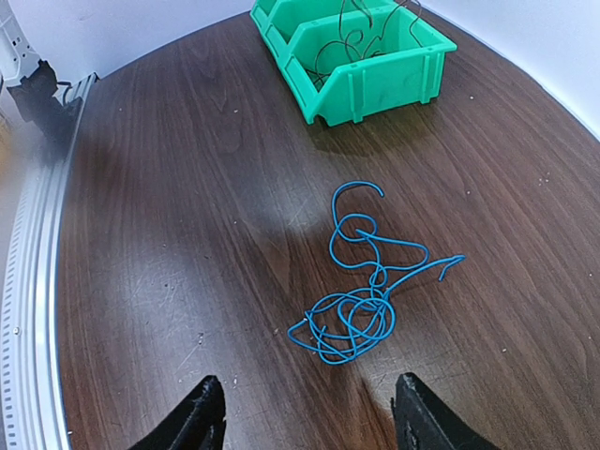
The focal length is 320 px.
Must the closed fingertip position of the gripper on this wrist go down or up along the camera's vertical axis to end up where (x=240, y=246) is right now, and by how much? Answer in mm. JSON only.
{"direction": "up", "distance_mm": 33}

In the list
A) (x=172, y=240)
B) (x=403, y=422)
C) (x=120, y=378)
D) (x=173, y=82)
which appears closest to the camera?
(x=403, y=422)

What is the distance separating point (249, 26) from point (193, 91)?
217 millimetres

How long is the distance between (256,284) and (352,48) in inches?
12.46

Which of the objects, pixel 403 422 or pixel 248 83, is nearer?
pixel 403 422

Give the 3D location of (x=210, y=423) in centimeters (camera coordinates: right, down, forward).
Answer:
(-2.7, 5.8, 7.7)

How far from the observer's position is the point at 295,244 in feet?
0.917

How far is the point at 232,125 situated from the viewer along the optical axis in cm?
37.8

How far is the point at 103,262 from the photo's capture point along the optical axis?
0.999 feet

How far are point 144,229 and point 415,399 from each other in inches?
12.61

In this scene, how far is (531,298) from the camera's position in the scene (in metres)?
0.215

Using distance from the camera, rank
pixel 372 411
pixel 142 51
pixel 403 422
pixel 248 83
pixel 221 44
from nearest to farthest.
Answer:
1. pixel 403 422
2. pixel 372 411
3. pixel 248 83
4. pixel 221 44
5. pixel 142 51

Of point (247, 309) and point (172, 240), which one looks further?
point (172, 240)

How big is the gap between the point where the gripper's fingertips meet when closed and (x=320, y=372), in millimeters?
141

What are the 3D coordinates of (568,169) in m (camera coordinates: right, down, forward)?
(0.297, -0.060, 0.268)

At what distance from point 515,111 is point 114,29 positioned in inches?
31.10

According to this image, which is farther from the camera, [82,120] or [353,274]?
[82,120]

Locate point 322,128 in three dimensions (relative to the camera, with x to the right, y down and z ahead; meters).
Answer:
(0.020, -0.106, 0.348)

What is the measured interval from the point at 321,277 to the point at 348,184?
9.5 cm

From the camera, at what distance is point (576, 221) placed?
238mm

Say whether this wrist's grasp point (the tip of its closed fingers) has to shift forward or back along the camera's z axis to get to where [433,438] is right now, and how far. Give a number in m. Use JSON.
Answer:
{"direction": "back", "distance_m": 0.032}

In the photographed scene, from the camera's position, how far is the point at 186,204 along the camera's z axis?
325mm

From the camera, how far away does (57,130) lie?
1.510 ft

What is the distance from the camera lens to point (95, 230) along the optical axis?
1.088 ft

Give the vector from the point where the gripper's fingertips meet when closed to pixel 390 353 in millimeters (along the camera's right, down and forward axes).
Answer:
(62, 43, 126)

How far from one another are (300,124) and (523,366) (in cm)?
33.2

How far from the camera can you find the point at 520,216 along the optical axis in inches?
10.01
